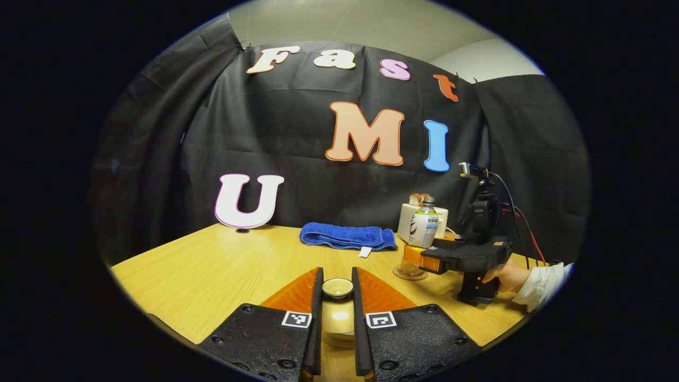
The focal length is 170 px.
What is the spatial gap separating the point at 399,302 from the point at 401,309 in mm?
20

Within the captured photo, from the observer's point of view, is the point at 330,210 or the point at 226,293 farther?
the point at 330,210

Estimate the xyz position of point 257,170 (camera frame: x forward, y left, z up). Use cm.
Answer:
(73.1, 38.3, 12.7)

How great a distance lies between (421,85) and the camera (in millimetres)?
740

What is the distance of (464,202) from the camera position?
759mm

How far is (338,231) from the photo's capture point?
24.07 inches

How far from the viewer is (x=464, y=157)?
2.444ft

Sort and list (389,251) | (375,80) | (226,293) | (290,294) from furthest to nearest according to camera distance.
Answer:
(375,80) > (389,251) > (226,293) > (290,294)

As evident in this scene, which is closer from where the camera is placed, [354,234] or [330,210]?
[354,234]

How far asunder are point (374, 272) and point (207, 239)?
493 mm

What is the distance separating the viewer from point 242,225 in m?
0.575

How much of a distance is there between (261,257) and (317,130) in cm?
62.5

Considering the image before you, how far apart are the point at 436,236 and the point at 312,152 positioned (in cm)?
63.1

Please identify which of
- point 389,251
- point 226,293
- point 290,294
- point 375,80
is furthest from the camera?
point 375,80

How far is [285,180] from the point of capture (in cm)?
74.3

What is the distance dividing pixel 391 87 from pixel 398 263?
0.932 m

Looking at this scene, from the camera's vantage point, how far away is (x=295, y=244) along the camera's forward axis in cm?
51.0

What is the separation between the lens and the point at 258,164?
2.396 feet

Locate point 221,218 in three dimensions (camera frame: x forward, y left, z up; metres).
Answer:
(0.564, 0.474, -0.113)

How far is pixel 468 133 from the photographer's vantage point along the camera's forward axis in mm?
741

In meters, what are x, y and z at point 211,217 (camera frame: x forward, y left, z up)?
(0.629, 0.594, -0.125)

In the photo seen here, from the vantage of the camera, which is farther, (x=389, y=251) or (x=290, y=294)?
(x=389, y=251)

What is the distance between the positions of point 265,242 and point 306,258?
168 millimetres
